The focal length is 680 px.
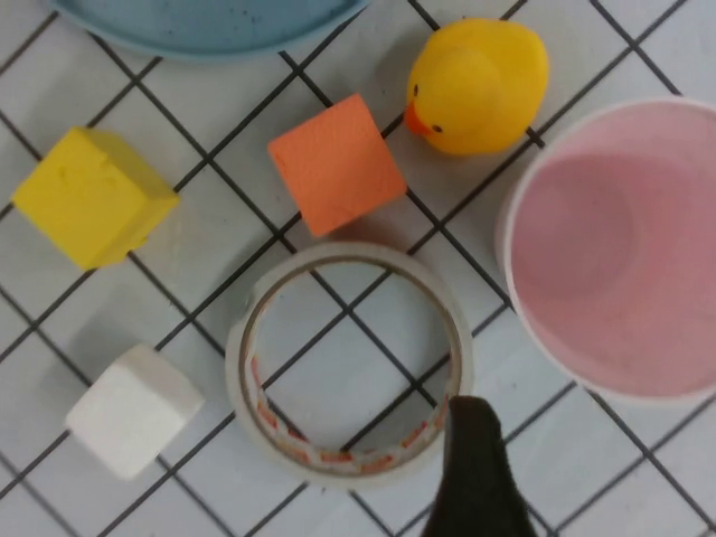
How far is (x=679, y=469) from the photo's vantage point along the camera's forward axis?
0.266m

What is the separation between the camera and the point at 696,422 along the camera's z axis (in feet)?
0.869

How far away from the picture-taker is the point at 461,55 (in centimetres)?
22.6

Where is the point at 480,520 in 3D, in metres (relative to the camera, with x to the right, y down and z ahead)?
(0.013, 0.027, 0.075)

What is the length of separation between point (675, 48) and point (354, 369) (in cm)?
17.3

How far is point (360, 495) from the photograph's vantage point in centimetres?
27.1

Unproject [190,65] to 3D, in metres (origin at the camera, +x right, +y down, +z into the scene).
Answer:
(-0.066, -0.082, 0.267)

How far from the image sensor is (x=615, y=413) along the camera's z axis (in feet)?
0.875

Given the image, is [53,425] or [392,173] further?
[53,425]

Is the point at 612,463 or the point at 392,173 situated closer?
the point at 392,173

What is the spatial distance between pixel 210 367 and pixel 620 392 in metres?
0.152

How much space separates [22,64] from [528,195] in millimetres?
204

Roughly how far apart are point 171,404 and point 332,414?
6.2 centimetres

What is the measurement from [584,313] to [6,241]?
0.227 m

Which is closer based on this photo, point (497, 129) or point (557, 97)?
point (497, 129)

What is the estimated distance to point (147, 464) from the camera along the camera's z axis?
0.810ft

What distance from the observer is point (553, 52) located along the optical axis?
0.262m

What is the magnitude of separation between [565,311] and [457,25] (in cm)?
11.3

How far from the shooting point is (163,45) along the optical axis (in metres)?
0.263

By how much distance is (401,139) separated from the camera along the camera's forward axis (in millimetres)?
264

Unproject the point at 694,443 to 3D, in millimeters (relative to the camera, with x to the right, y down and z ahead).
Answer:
(129, 65, 265)
